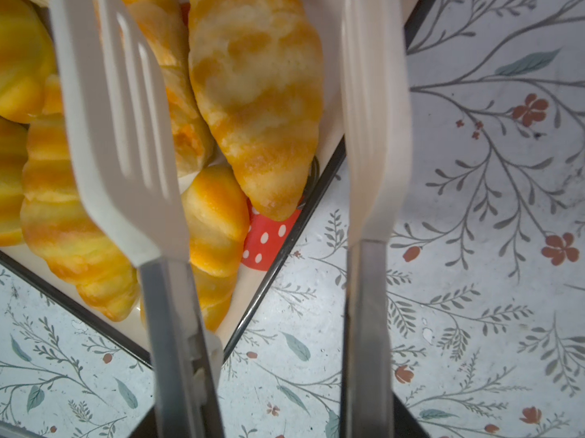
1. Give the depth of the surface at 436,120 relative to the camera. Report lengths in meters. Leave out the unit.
0.160
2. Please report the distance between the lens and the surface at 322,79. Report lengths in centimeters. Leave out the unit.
13.6
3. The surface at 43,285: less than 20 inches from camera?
yes
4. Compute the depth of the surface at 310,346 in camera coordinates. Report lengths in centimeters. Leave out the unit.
19.3
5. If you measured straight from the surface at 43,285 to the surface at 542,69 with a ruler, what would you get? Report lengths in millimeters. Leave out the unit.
343
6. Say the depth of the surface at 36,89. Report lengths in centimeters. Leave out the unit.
16.1
